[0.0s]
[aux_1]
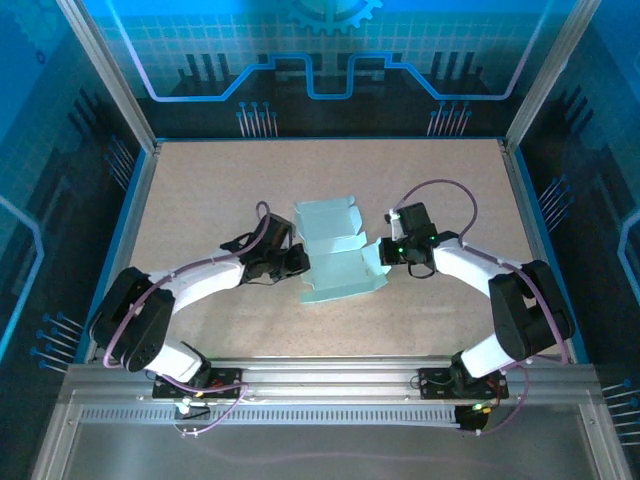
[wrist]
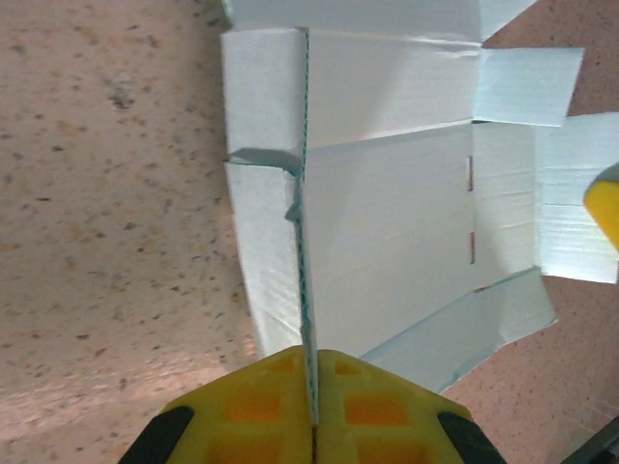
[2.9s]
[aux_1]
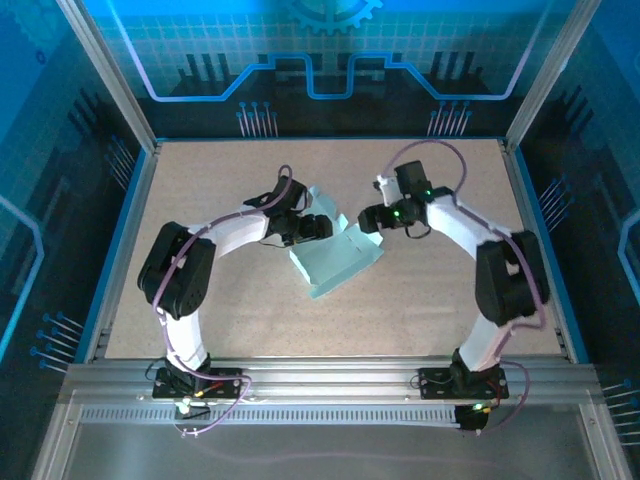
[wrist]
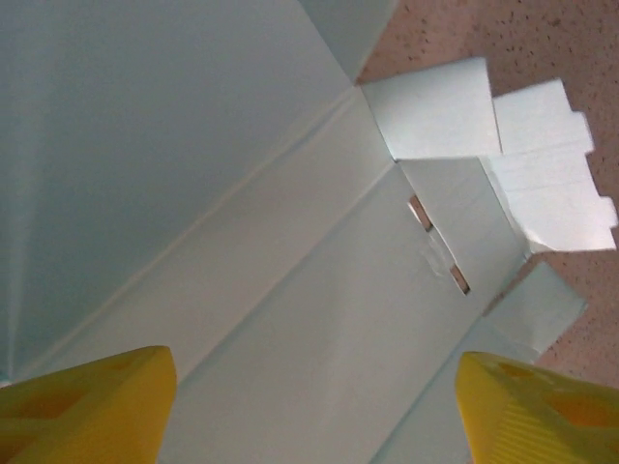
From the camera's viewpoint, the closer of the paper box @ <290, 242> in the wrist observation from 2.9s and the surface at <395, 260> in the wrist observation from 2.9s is the paper box @ <290, 242> in the wrist observation from 2.9s.
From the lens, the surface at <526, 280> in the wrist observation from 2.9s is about 22.0 centimetres away.
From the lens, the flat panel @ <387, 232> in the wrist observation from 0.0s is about 18.2 centimetres away.
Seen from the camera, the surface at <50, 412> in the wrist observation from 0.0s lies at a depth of 11.5 centimetres.
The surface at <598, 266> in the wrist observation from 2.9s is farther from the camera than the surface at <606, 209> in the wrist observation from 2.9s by 9.5 centimetres.
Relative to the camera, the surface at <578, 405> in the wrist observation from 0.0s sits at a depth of 36.1 centimetres.
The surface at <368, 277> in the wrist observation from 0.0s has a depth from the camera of 17.9 centimetres.
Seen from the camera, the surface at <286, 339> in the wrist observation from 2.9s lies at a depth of 14.8 centimetres.
